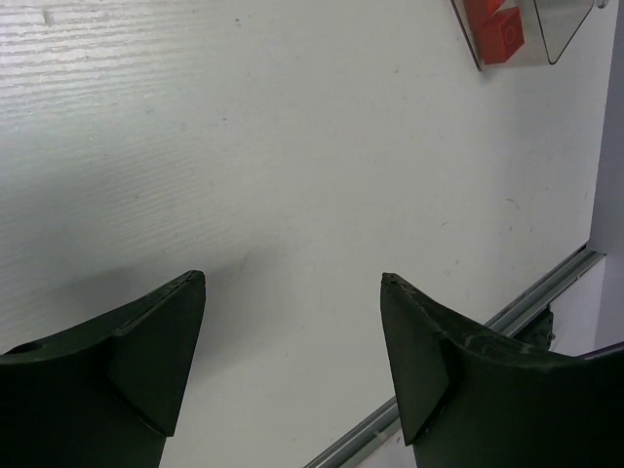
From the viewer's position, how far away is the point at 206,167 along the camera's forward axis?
0.716 feet

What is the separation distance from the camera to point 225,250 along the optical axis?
0.237 metres

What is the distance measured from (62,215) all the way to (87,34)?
0.278 feet

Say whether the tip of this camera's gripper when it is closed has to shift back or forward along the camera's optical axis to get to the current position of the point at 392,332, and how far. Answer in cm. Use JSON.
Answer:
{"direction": "back", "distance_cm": 2.2}

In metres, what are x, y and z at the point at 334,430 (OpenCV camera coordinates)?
(0.027, 0.172, 0.340)

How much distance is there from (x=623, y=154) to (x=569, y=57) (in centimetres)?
24.0

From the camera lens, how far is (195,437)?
10.10 inches

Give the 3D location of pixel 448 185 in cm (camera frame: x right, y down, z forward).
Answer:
(13.3, -4.8, 35.1)

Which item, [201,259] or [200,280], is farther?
[201,259]

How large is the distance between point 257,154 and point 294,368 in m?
0.164

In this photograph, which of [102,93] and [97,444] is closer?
[97,444]

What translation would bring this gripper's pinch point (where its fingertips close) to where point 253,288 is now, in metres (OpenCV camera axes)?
(-0.028, 0.017, 0.107)

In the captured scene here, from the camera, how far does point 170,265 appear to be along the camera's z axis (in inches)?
8.65

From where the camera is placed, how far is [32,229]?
0.583ft

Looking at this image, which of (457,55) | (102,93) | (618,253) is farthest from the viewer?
(618,253)

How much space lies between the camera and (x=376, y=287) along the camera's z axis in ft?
1.070

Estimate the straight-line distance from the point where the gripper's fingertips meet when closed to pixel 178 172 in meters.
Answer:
0.103

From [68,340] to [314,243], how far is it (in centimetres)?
20.6

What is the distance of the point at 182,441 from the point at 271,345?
8.4 cm

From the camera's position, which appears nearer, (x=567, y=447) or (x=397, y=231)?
(x=567, y=447)

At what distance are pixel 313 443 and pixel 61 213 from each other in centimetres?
26.8

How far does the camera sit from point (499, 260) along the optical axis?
439mm

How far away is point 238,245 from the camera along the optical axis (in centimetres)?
24.2

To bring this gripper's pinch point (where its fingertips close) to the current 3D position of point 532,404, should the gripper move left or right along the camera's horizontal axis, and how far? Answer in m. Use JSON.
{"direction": "right", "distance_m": 0.036}

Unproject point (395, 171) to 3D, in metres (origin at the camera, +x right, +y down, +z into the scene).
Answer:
(0.073, -0.053, 0.307)

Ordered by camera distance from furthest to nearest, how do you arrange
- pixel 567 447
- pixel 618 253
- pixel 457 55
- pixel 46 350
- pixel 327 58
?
pixel 618 253, pixel 457 55, pixel 327 58, pixel 46 350, pixel 567 447

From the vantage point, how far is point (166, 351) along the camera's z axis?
0.110 metres
